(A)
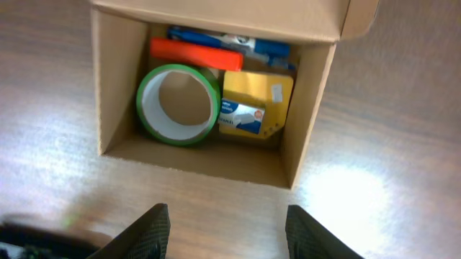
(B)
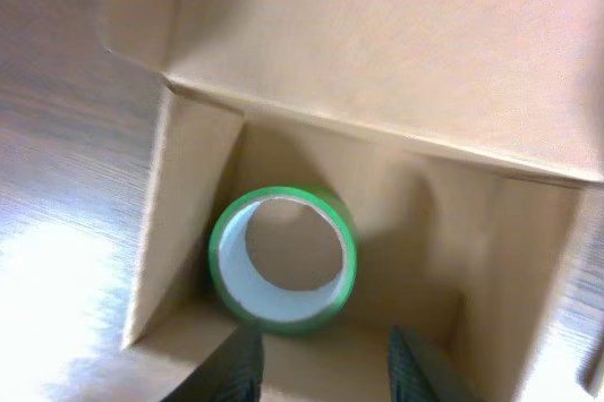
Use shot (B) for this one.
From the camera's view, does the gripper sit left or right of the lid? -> Left
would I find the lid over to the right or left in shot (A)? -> Right
